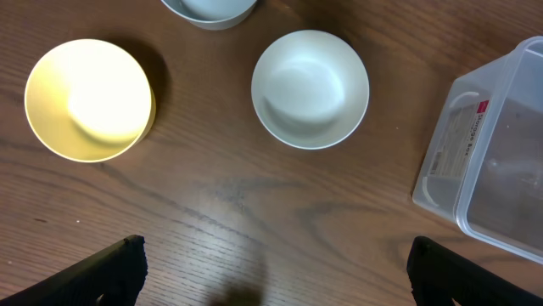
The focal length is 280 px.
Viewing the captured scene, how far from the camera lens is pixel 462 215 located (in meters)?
0.228

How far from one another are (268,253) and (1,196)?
0.999 feet

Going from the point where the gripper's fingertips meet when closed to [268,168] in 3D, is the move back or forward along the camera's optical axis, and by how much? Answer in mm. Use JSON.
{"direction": "forward", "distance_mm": 225}

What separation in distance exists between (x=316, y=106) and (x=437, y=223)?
203 mm

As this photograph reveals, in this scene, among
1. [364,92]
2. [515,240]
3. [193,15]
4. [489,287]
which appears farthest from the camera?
[515,240]

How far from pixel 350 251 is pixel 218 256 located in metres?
0.155

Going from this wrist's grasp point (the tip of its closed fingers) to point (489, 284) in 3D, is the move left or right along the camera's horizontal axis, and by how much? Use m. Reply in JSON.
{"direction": "right", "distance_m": 0.050}

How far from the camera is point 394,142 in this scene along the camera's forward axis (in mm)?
329

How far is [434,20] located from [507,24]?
0.306 ft

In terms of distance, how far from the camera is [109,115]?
0.307 metres

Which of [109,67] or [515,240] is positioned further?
[515,240]

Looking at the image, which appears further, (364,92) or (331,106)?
(331,106)

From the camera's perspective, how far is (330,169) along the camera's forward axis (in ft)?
1.063

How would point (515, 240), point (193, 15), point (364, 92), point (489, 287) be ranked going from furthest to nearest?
point (515, 240), point (193, 15), point (364, 92), point (489, 287)

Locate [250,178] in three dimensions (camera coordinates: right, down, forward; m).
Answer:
(-0.026, 0.027, 0.319)

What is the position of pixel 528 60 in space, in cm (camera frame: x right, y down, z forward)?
(23.9, -8.8, 25.6)

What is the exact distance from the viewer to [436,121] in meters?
0.332

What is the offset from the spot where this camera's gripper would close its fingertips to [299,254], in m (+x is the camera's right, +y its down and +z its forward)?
(0.032, 0.083, 0.227)

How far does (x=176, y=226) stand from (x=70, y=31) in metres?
0.249

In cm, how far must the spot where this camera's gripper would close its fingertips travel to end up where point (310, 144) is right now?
20.7

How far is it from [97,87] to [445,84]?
1.336 feet

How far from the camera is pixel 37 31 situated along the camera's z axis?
305mm

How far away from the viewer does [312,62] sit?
31.6cm

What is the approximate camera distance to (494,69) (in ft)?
0.826

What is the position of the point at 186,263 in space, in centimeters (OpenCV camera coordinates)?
(-10.0, 12.5, 31.5)

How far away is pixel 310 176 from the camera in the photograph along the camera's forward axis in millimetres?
323
